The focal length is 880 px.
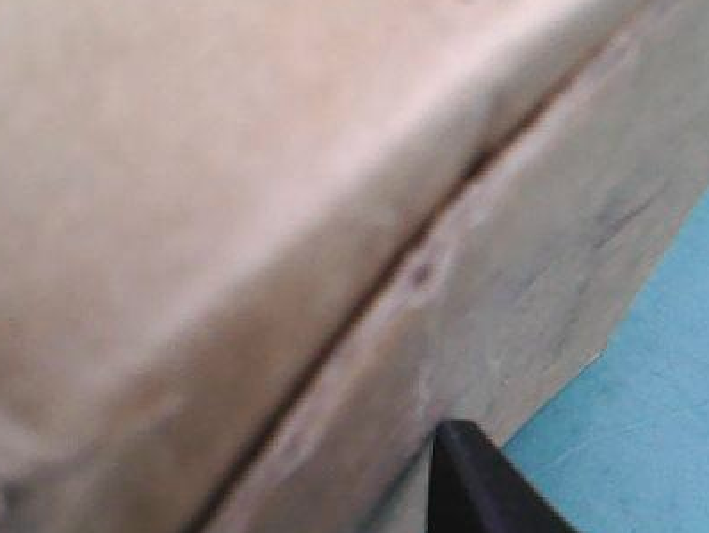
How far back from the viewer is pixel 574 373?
0.746 ft

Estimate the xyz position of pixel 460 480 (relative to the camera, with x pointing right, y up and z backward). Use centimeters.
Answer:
(1.2, -2.4, -10.1)

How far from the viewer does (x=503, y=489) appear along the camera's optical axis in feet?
0.324

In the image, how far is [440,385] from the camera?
109 millimetres

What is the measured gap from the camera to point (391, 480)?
12.5 centimetres

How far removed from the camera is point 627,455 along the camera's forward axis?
228mm

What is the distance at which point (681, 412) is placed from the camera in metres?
0.229

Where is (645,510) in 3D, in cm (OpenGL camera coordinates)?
(7.2, -6.0, -22.4)

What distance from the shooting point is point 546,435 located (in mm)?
232

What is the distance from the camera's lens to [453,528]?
10.4cm

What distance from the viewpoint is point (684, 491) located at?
0.224 meters

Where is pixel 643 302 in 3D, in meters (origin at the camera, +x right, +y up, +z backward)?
(0.077, -0.009, -0.238)
